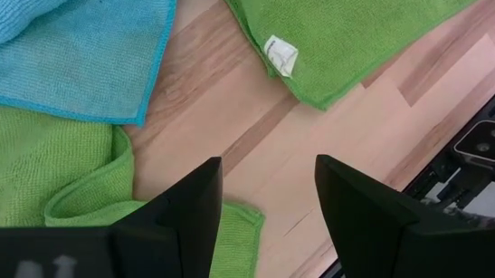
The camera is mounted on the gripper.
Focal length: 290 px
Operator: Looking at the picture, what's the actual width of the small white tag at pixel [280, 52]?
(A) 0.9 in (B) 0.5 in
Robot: (A)
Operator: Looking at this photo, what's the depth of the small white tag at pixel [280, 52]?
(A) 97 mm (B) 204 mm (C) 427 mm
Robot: (B)
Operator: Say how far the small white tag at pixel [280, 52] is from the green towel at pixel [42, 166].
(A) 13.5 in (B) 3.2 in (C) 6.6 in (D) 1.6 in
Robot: (C)
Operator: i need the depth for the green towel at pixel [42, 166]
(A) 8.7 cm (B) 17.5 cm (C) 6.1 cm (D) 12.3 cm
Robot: (B)
